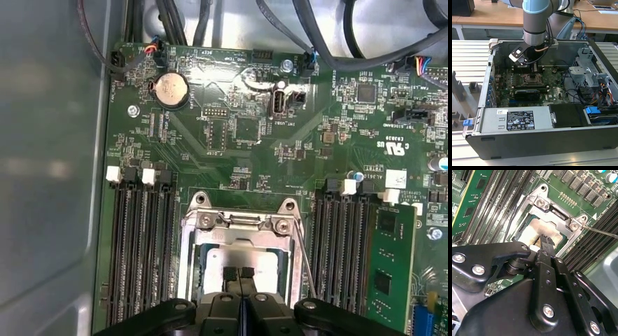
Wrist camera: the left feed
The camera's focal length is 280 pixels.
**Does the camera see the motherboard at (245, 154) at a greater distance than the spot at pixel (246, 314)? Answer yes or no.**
yes

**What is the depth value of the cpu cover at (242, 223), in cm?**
About 16.8 centimeters.

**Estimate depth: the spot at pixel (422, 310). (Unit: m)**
It's 0.167 meters away.

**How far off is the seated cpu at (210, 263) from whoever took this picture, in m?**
About 0.166 meters.

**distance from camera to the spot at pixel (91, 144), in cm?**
Somewhere near 16.3 centimeters.

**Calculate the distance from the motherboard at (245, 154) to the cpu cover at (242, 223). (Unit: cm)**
That's roughly 4.2 centimeters.

